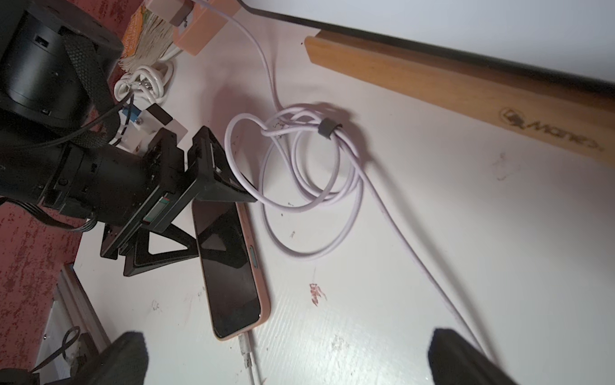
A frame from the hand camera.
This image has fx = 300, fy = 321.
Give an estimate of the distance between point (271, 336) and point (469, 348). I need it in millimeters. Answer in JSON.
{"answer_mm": 209}
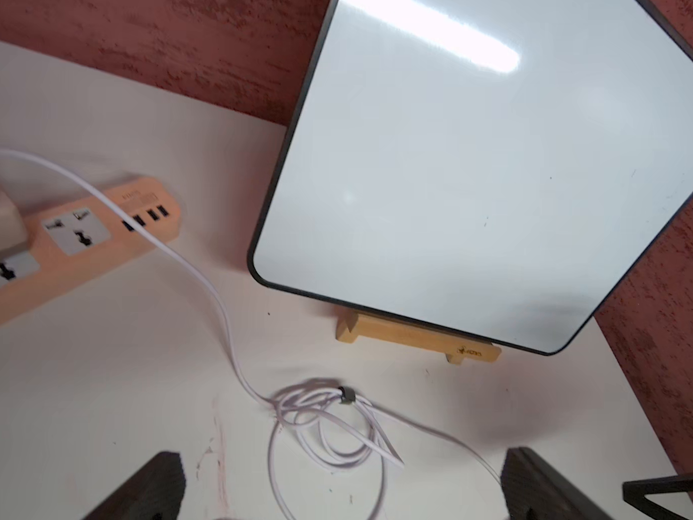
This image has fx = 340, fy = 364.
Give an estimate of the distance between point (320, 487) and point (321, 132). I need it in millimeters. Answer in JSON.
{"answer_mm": 270}
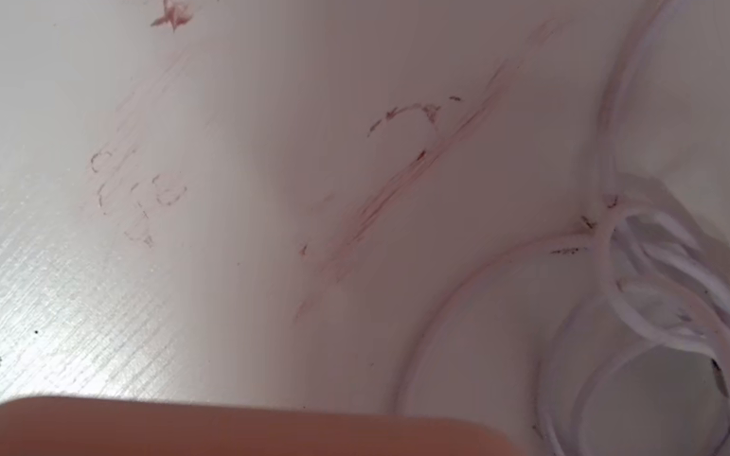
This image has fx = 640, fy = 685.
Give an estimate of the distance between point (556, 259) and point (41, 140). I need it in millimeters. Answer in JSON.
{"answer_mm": 162}
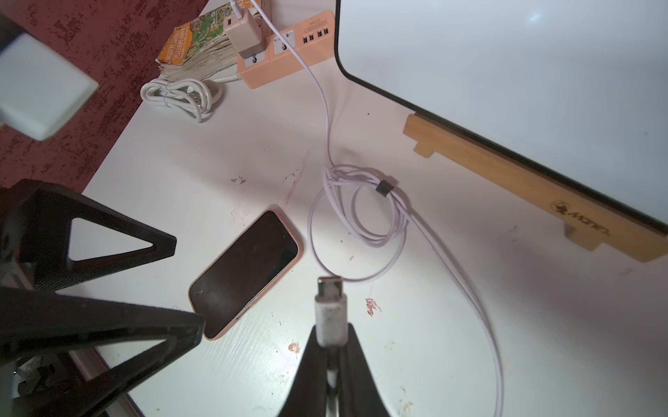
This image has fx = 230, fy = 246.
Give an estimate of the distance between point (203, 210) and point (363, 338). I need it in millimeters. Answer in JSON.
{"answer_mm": 265}
